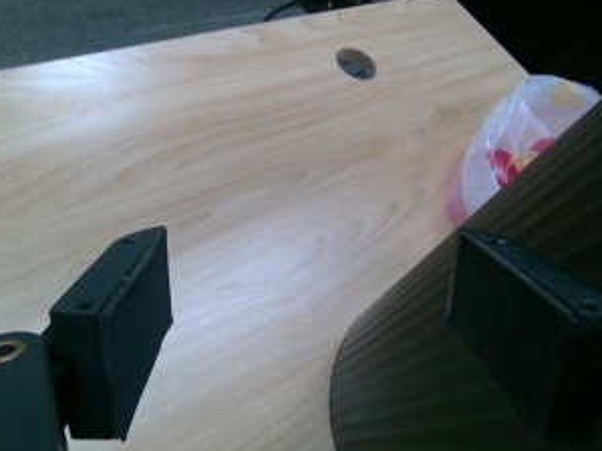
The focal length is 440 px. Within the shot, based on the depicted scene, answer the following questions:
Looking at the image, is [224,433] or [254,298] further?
[254,298]

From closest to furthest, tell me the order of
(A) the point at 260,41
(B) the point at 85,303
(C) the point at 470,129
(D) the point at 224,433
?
(B) the point at 85,303 < (D) the point at 224,433 < (A) the point at 260,41 < (C) the point at 470,129

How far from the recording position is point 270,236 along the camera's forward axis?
1.141 ft

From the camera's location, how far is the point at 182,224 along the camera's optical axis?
32.7 cm

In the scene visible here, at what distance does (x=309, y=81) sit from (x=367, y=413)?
330 millimetres

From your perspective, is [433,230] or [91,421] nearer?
[91,421]

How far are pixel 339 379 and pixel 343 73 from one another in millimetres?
327

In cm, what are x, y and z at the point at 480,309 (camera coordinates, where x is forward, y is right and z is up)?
(9.0, 3.6, -1.7)

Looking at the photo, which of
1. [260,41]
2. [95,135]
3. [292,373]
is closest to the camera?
[292,373]

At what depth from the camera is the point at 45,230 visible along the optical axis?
291mm

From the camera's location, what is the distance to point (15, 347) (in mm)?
63

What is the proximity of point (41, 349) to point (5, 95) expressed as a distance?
354mm

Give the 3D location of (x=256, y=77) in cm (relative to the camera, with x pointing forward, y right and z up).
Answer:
(43.3, -4.4, 14.7)

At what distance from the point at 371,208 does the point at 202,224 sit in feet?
0.50

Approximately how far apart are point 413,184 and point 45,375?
403mm

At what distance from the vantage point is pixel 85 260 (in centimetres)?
29.0

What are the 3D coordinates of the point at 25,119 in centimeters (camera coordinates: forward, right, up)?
(32.7, -21.5, 8.3)

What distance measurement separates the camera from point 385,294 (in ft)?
0.92

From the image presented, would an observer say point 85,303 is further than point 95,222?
No

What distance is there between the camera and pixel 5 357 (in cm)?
6.1

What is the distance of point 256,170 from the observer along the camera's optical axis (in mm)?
376

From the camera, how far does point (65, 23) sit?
118.5cm

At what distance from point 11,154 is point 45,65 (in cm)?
9.7
